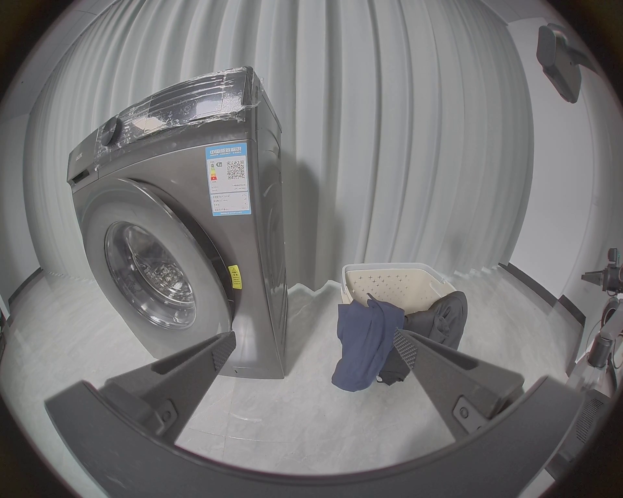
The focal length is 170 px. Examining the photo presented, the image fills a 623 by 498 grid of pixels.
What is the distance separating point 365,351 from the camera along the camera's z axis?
383mm

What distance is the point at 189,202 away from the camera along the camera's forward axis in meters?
0.239

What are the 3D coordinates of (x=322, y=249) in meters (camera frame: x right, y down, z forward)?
(0.060, 0.005, 0.880)

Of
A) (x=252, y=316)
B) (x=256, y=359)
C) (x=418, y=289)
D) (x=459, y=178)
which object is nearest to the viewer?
(x=252, y=316)

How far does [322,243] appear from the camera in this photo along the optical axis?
0.862 m

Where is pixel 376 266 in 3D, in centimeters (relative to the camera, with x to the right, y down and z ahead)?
(25.2, 6.9, 62.2)

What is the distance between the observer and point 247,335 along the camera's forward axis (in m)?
0.384

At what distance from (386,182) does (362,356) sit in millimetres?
783

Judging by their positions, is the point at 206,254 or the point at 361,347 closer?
the point at 206,254

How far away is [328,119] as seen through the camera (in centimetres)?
61.9

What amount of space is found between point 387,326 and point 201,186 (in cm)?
47.4

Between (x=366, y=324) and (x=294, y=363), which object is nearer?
(x=366, y=324)

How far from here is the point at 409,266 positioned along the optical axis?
62.5 cm

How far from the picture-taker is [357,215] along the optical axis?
0.830 meters

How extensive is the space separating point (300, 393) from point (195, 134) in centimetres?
75.3

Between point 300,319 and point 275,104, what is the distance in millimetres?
993

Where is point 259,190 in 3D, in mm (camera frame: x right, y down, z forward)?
(-86, -96, 264)

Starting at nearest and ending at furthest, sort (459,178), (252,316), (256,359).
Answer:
(252,316), (256,359), (459,178)

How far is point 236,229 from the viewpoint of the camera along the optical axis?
10.51 inches

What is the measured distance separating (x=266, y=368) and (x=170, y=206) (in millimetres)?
528

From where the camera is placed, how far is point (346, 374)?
0.421 meters

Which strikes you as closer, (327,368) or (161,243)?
(161,243)

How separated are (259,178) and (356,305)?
0.360 m
